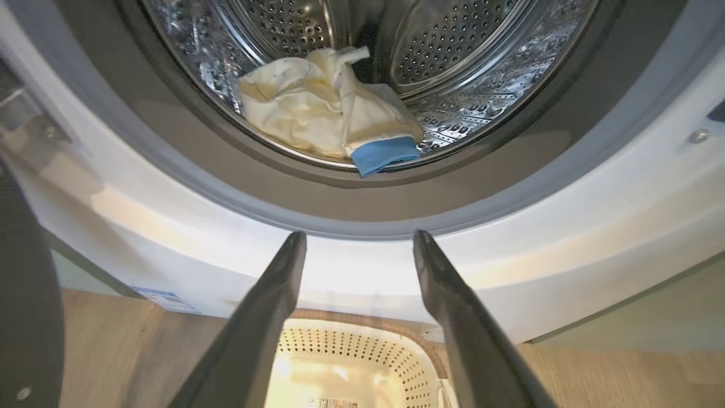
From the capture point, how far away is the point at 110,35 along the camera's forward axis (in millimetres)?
167

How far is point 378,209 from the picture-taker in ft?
0.744

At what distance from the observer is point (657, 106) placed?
0.347 ft

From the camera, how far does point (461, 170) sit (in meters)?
0.205

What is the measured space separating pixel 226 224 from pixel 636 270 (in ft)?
1.025

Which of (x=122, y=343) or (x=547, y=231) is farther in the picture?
(x=122, y=343)

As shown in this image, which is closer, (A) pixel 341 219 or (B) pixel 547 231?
(B) pixel 547 231

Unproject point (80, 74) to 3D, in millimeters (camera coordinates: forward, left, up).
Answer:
(148, 160, 71)

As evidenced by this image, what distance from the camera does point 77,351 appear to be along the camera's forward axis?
42.5 centimetres

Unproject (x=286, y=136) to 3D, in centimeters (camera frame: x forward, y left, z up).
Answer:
(28.3, 7.6, 6.3)

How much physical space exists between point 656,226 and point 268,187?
0.886 ft

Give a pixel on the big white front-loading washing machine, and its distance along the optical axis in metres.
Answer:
(510, 267), 0.216 metres

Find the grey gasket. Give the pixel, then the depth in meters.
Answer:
(187, 152), 0.211 meters

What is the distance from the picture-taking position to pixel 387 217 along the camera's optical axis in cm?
21.8

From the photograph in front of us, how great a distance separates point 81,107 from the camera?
0.499 feet

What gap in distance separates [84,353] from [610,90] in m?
0.704

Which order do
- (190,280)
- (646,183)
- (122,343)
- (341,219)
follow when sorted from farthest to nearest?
1. (122,343)
2. (190,280)
3. (341,219)
4. (646,183)

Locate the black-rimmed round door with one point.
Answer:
(25, 284)

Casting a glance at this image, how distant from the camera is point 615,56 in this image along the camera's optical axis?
11.2 centimetres

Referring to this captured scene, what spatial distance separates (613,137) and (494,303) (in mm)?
194
